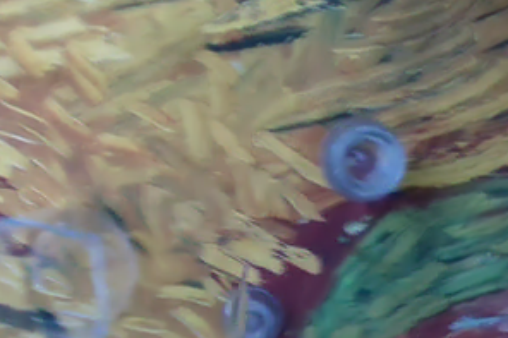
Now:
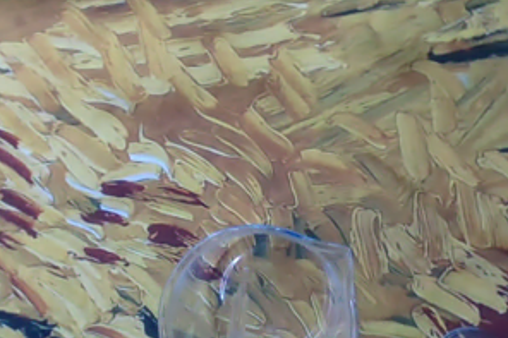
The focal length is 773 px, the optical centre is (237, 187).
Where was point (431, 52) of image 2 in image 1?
[208, 42]
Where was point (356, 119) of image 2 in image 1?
[143, 105]
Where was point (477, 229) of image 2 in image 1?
[254, 201]
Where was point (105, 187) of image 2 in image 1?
out of view
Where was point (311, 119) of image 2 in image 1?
[104, 106]
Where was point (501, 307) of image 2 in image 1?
[277, 269]
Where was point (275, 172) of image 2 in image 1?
[75, 156]
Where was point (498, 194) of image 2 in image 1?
[270, 170]
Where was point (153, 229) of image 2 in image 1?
out of view
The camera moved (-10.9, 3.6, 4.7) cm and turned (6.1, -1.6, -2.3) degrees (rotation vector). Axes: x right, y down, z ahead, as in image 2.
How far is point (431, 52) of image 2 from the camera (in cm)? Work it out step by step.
In image 1: (208, 42)
Lens distortion: small
Corrected for the turn = (208, 42) rotated by (-6.1, 1.6, 2.3) degrees = (234, 125)
Disparity in x = 234 - 431 = -197 px
Pixels from centre = 234 - 237 = -3 px
Depth = (focal length * move right - pixels from centre * move ahead) / disparity = (773 * (-10.9) - (-3) * 4.7) / (-197) = (-8425.7 - (-14.1)) / (-197) = -8411.6 / (-197) = 42.7 cm
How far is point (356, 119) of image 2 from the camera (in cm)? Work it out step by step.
In image 1: (143, 105)
Lens distortion: small
Corrected for the turn = (143, 105) rotated by (-6.1, 1.6, 2.3) degrees = (167, 184)
Disparity in x = 167 - 356 = -189 px
Pixels from centre = 167 - 237 = -70 px
Depth = (focal length * move right - pixels from centre * move ahead) / disparity = (773 * (-10.9) - (-70) * 4.7) / (-189) = (-8425.7 - (-329)) / (-189) = -8096.7 / (-189) = 42.8 cm
